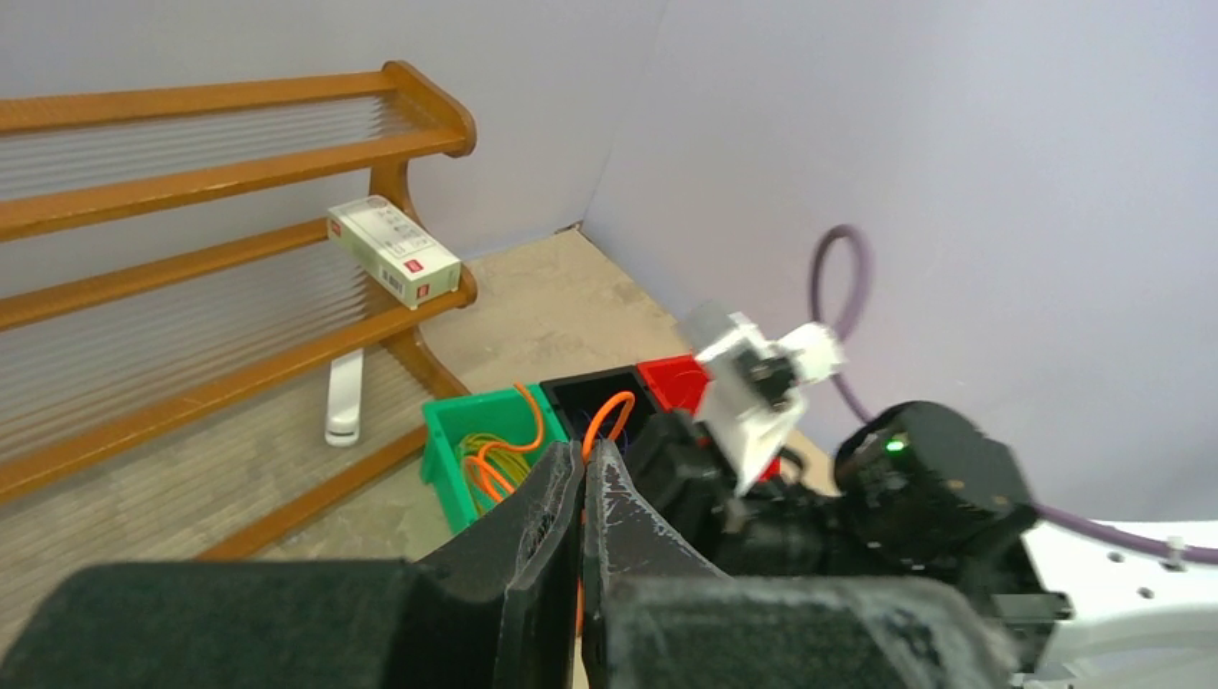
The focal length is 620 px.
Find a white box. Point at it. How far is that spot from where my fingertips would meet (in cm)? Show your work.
Where the fingertips would meet: pixel (585, 455), depth ≈ 14.8 cm
White box: pixel (374, 230), depth ≈ 53.0 cm
Forward = object depth − fingertip depth = 53.0 − 14.8 = 38.2 cm
Right of the fingertips ≈ -20.3 cm
Down from the fingertips ≈ -12.8 cm
Distance = √(forward² + right² + down²) = √(38.2² + (-20.3)² + (-12.8)²) = 45.1 cm
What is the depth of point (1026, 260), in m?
0.633
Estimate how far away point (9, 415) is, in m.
0.402
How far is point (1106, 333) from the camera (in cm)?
60.8
